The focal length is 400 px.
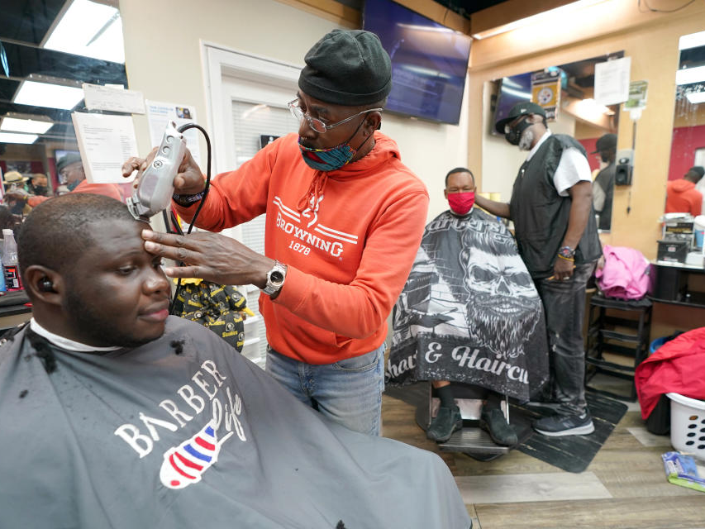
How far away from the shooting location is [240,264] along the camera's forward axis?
755 mm

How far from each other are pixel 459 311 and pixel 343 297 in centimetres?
139

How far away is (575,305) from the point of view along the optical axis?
2.30 m

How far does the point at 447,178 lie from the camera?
7.72 feet

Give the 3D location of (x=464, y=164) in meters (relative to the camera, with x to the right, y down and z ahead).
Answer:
(1.13, -1.00, 4.01)

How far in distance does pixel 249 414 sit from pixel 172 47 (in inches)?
76.2

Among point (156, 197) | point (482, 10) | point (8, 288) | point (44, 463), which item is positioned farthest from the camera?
point (482, 10)

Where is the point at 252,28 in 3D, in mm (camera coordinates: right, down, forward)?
(-587, -1391, 2380)

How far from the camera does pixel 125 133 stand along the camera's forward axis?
1.96 m

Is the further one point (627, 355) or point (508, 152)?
point (508, 152)

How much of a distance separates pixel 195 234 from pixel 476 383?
5.55 ft

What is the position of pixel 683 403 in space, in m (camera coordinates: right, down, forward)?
(1.65, 0.69, 1.95)

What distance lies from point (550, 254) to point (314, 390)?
1.78 metres

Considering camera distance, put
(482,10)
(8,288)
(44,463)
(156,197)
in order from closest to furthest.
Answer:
(44,463) → (156,197) → (8,288) → (482,10)

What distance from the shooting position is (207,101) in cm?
225

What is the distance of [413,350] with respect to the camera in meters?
2.09

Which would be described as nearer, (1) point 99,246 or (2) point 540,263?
(1) point 99,246

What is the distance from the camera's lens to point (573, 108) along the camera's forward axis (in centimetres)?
318

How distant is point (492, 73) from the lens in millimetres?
3733

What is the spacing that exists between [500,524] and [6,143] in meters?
2.57

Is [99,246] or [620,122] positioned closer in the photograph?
[99,246]

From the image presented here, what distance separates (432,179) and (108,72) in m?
2.60

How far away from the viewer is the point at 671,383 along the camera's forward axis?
204cm
